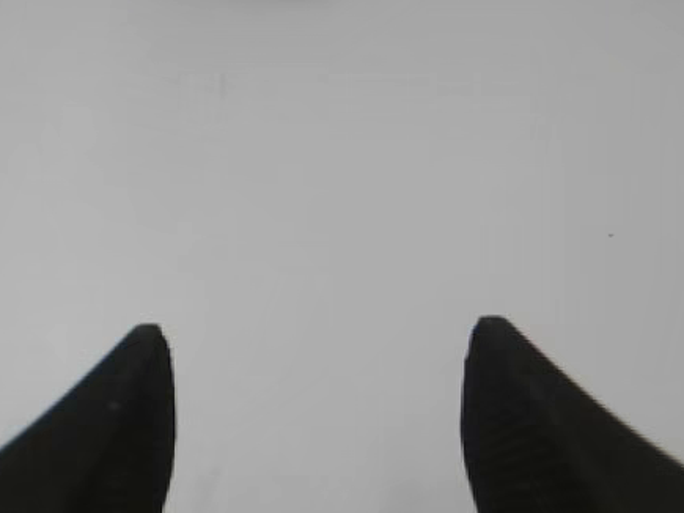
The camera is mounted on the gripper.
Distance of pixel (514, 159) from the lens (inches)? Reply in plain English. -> 16.3 inches, roughly.
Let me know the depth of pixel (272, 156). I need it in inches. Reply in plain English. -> It's 15.7 inches away.
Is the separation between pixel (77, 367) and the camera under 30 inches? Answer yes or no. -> Yes
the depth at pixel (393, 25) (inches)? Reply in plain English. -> Somewhere near 17.8 inches.
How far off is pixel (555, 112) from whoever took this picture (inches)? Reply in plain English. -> Roughly 17.0 inches.
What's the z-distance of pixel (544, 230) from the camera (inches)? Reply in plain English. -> Somewhere near 15.5 inches.
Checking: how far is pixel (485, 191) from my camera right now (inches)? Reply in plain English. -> 15.8 inches or so.
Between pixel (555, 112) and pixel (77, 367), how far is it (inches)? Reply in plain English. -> I get 11.2 inches.
